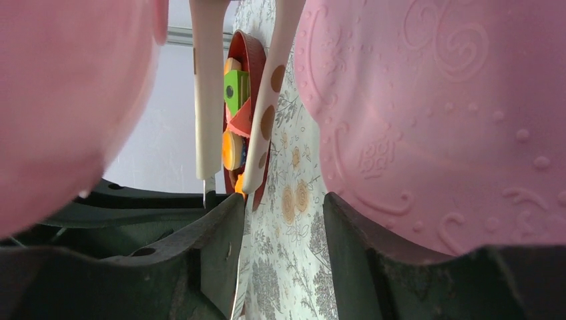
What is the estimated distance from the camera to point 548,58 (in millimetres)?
79

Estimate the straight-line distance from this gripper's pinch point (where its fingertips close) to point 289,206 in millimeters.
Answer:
151

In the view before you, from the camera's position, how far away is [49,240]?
0.143 metres

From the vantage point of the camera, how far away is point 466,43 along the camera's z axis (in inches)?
4.06

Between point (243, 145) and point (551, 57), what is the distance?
0.432 metres

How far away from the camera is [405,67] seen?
0.436 ft

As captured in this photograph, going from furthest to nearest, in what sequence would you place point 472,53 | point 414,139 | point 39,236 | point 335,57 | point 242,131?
point 242,131, point 335,57, point 39,236, point 414,139, point 472,53

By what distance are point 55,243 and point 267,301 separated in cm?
29.3

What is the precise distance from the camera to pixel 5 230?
0.135m

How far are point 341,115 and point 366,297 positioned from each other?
0.117 metres

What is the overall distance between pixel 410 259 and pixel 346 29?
0.517 ft

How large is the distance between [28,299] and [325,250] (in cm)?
20.4

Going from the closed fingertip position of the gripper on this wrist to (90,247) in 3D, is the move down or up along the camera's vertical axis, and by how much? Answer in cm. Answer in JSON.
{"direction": "down", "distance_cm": 2.7}

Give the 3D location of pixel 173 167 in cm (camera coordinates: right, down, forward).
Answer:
(-26.0, 1.0, 66.5)

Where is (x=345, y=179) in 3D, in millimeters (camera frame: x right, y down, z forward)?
(31, 8, 150)

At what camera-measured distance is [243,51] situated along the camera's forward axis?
1.554 ft

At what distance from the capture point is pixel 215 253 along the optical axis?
0.090 metres

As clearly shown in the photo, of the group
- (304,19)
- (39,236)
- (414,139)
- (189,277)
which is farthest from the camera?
(304,19)

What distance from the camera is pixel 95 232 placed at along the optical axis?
0.150 metres

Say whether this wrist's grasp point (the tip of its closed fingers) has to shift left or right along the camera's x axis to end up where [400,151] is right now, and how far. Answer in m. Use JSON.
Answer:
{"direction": "right", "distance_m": 0.051}

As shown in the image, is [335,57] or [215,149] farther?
[335,57]

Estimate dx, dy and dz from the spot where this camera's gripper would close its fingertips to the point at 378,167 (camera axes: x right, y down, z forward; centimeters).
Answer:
(4.4, -1.6, -1.6)

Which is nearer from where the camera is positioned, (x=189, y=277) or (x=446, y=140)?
(x=189, y=277)

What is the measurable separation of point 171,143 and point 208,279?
2.092ft

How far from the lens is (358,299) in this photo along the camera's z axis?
81mm

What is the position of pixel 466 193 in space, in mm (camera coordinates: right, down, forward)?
(58, 10, 92)

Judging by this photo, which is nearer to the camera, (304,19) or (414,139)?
(414,139)
